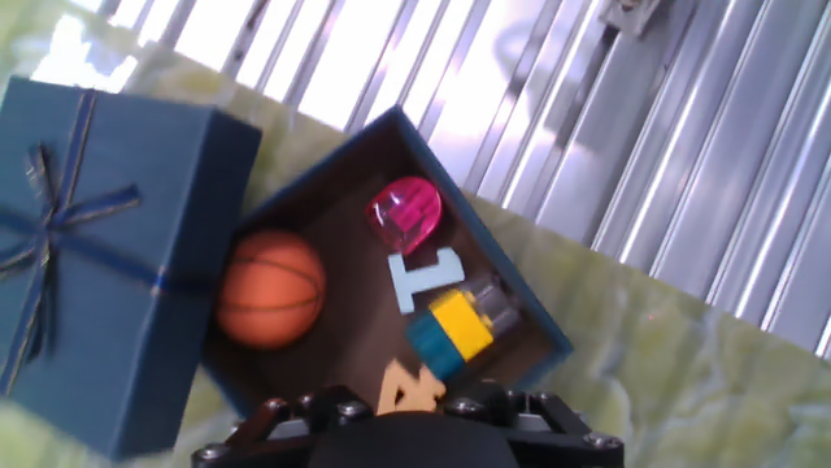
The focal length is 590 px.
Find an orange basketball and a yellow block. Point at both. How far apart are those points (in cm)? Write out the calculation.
Orange basketball: at (275, 280), depth ≈ 29.0 cm
Yellow block: at (469, 333), depth ≈ 32.1 cm
Difference in the image plane ≈ 10.3 cm
Depth difference = 32.1 - 29.0 = 3.1 cm
Straight-line distance = sqrt(difference in the image plane^2 + depth difference^2) = sqrt(10.3^2 + 3.1^2) = 10.8 cm
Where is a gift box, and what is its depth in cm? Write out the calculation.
Pixel: (125, 167)
Edge pixels: (50, 421), (137, 97)
Span in the image = sqrt((137 - 50)^2 + (421 - 97)^2) = 335 px
Real span ≈ 14.9 cm
Distance from the camera = focal length * real span / span in the image = 590 * 14.9 / 335 = 26.2 cm
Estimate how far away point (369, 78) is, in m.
0.354
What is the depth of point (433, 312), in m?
0.322
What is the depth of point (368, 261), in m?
0.347
